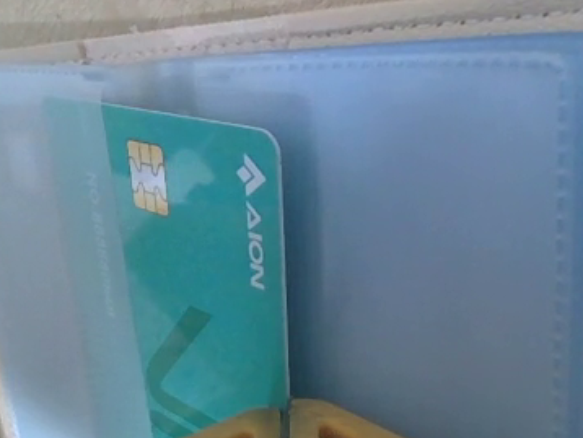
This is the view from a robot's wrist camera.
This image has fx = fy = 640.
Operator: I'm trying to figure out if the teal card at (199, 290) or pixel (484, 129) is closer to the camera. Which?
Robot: Pixel (484, 129).
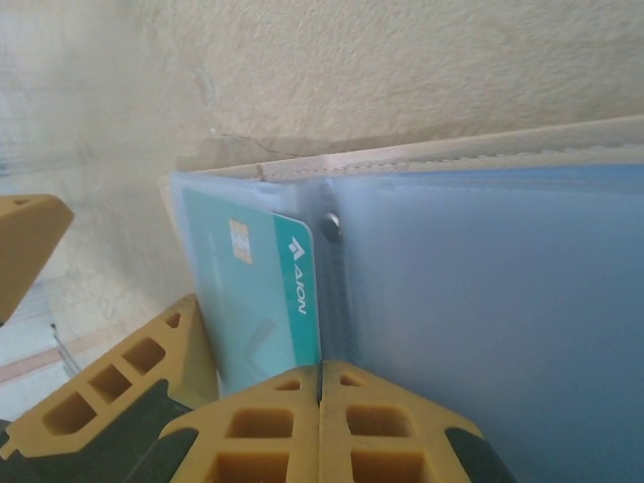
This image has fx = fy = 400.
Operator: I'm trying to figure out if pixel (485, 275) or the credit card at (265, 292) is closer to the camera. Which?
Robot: Pixel (485, 275).
